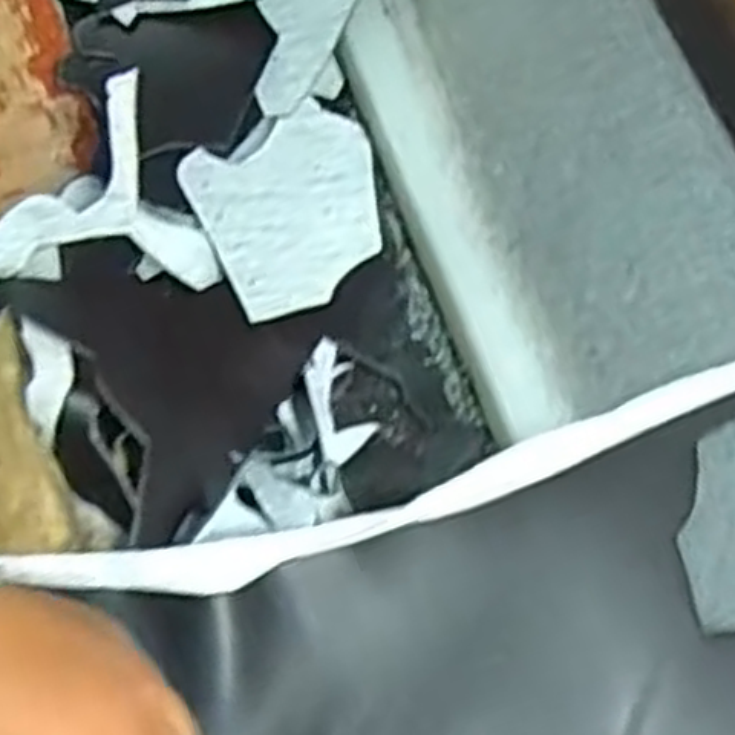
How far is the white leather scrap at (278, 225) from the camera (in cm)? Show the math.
Opposite edges: (261, 142), (330, 301)
Physical size: about 8.9 cm
Size in the image = sqrt((330 - 261)^2 + (301 - 142)^2) = 173 px
Focal length: about 1100 px
Depth = focal length * physical size / size in the image = 1100 * 8.9 / 173 = 56.6 cm
